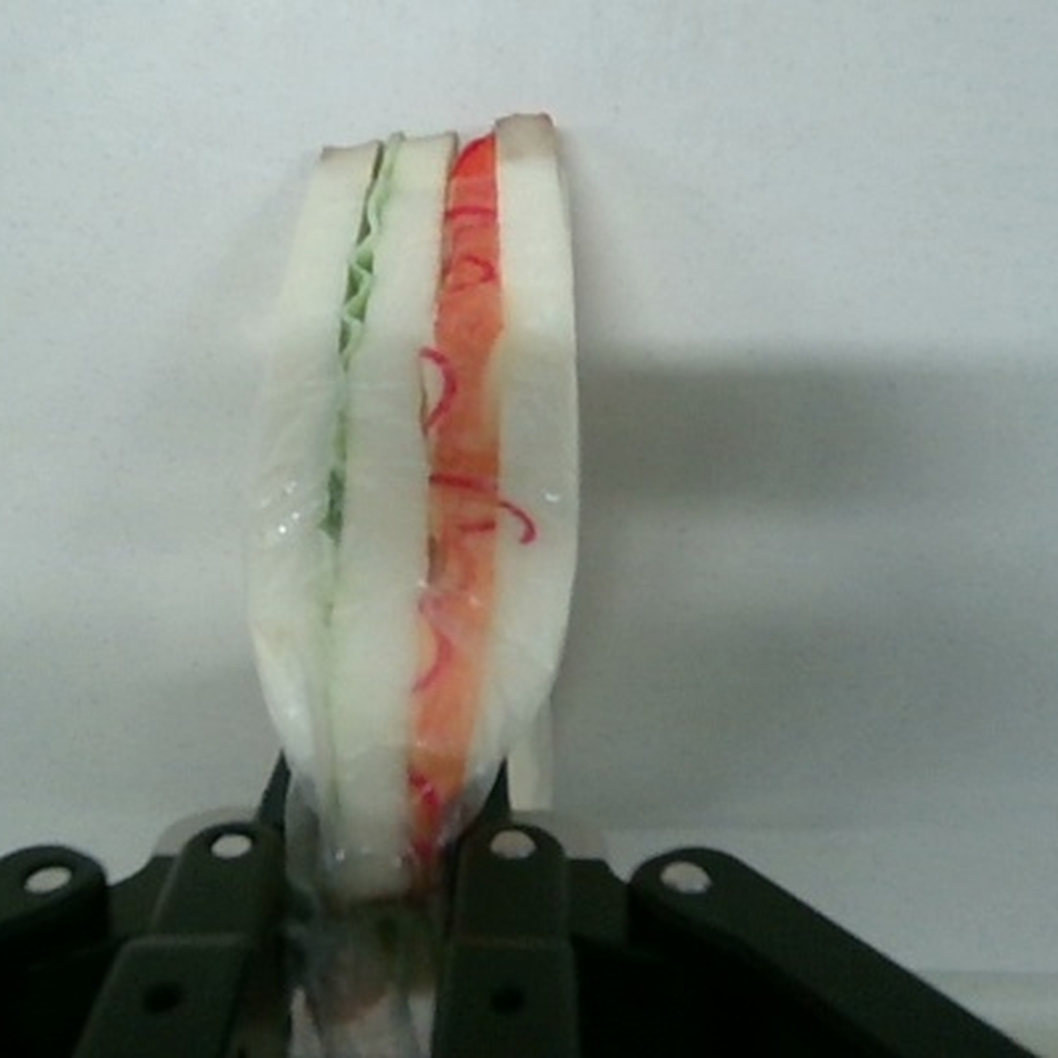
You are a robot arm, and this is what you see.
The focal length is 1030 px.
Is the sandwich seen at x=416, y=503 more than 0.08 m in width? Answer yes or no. no
